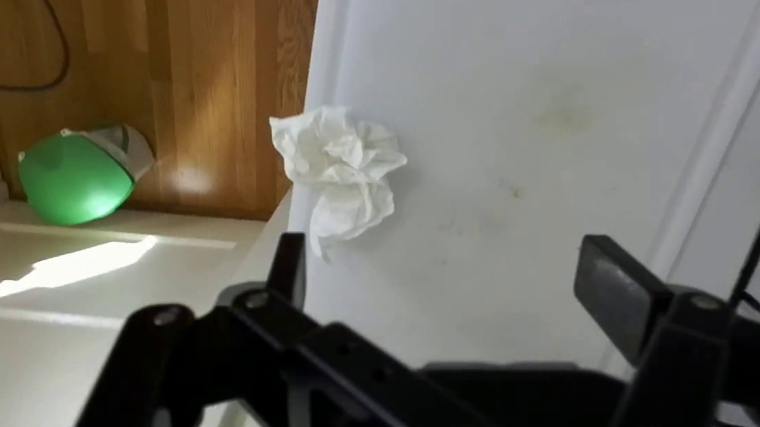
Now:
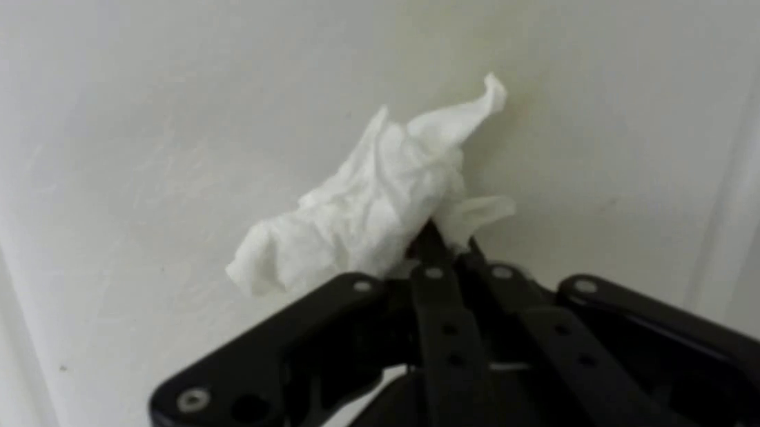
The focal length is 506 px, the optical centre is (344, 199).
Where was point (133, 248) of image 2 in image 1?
[373, 177]
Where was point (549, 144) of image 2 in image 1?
[574, 174]
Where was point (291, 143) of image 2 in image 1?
[457, 146]
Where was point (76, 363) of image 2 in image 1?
[326, 225]
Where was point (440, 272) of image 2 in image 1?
on the gripper
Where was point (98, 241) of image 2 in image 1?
[360, 170]
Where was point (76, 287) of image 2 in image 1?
[342, 188]
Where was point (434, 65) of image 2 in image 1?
[528, 127]
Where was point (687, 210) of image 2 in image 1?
[639, 224]
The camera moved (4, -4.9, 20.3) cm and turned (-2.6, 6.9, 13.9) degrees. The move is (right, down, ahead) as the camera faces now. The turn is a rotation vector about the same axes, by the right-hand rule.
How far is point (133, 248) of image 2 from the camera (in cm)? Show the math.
Match in image 1: (373, 177)
Lens distortion: small
Without the rotation = (373, 177) rotated by (2.6, -6.9, -13.9) degrees = (304, 155)
Disparity in x = 304 - 133 = 171 px
Pixels from centre = 304 - 344 = -40 px
Depth = (focal length * move right - pixels from centre * move ahead) / disparity = (506 * 4 - (-40) * 20.3) / 171 = (2024 - (-812)) / 171 = 2836 / 171 = 16.6 cm
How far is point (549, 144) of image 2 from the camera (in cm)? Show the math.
Match in image 1: (574, 174)
Lens distortion: small
Without the rotation = (574, 174) rotated by (2.6, -6.9, -13.9) degrees = (491, 107)
Disparity in x = 491 - 549 = -58 px
Pixels from centre = 491 - 344 = 147 px
Depth = (focal length * move right - pixels from centre * move ahead) / disparity = (506 * 4 - 147 * 20.3) / (-58) = (2024 - 2984.1) / (-58) = -960.1 / (-58) = 16.6 cm
